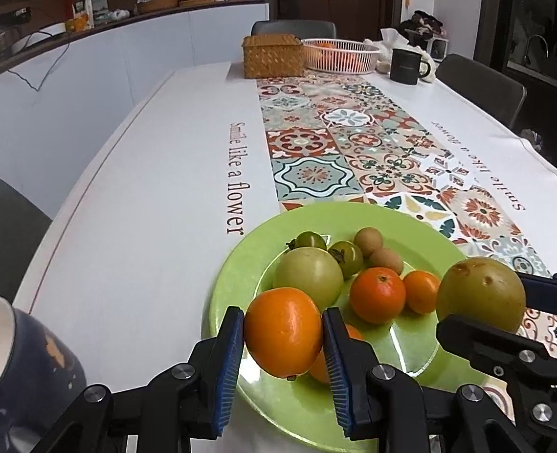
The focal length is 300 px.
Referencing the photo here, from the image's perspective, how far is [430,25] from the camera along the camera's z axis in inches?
59.97

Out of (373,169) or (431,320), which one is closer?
(431,320)

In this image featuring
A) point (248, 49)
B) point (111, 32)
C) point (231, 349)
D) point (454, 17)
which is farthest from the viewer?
point (454, 17)

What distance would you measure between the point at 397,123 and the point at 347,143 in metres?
0.146

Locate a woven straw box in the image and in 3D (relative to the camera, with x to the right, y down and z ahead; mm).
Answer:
[272, 53], at (-16, -436, 669)

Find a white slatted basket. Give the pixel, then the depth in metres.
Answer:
(340,53), 0.701 metres

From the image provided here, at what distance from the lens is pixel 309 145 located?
417 millimetres

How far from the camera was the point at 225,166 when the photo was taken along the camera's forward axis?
0.380 metres

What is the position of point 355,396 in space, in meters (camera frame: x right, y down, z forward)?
(0.020, 0.044, 0.068)

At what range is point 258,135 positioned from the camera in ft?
1.454

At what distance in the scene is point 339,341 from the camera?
9.2 centimetres

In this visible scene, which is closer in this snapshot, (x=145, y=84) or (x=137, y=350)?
(x=137, y=350)

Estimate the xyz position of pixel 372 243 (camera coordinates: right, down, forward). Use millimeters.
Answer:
(76, 14, 234)

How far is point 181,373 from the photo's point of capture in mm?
75

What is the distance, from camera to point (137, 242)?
11.02 inches

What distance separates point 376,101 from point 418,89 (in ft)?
0.725

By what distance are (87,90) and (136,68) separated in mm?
569

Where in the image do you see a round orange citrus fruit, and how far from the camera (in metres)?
(283,331), 0.103 metres

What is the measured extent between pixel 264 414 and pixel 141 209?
261 millimetres

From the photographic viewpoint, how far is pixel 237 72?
787 mm

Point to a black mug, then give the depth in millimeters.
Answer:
(406, 65), 685 millimeters

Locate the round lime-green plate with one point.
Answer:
[427, 244]

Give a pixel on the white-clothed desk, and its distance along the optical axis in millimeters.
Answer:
(169, 180), 361 millimeters
